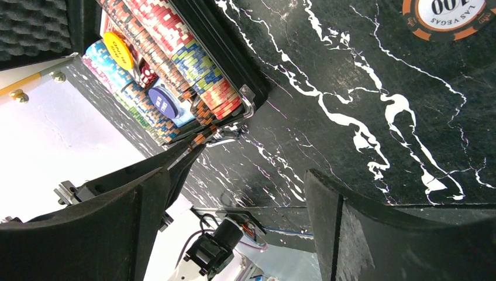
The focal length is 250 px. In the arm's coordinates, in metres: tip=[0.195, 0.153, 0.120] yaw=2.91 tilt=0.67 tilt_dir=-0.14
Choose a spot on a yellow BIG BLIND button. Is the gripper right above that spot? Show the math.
Yellow BIG BLIND button: pixel (119, 52)
Where the gripper would land: (321, 79)
Error right in the picture ~ -0.241 m
Error up in the picture ~ -0.053 m (as if seen from straight overhead; perspective puts the point's pixel above the landing spot)
Picture right, in the arm's axes = (cos(yaw), sin(yaw)) = (cos(2.91), sin(2.91)) = (-0.973, 0.230)
Picture up, in the arm's axes = (-sin(yaw), cos(yaw)) = (-0.230, -0.973)
Move = error right * picture right + error up * picture up = -0.241 * (-0.973, 0.230) + (-0.053) * (-0.230, -0.973) = (0.247, -0.004) m
New position = tip + move = (0.195, 0.153) + (0.247, -0.004) = (0.442, 0.149) m
Length of the move = sqrt(0.247**2 + (-0.004)**2) = 0.247 m
Lined up (within 0.02 m)? 0.247 >= 0.02, so no
